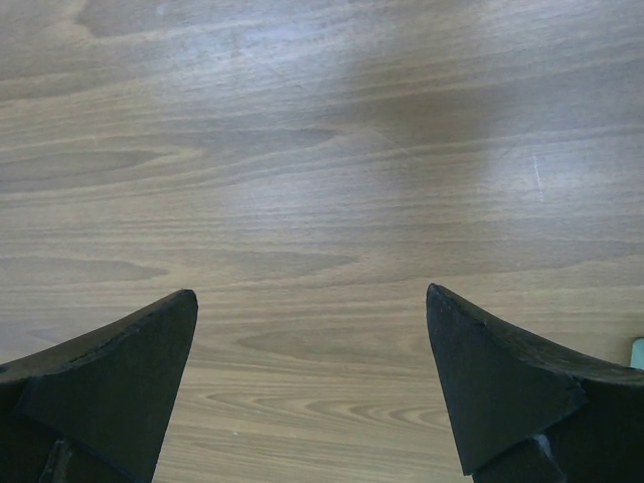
Now determine: the spot at (156, 316) or the spot at (61, 375), which is farther from the camera?

The spot at (156, 316)

How far into the scene is the spot at (174, 232), counting from the camera? Answer in m.

0.252 m

What's the distance from my viewpoint to the spot at (104, 353)? Answer in m.

0.089 m

distance the spot at (156, 316) and the spot at (61, 375)
Answer in m.

0.042 m

Which lies at the greater depth: the spot at (415, 434) or the spot at (37, 46)?

The spot at (415, 434)

How far away does the spot at (496, 266) sit from the point where this was shot? Answer in m.

0.207 m

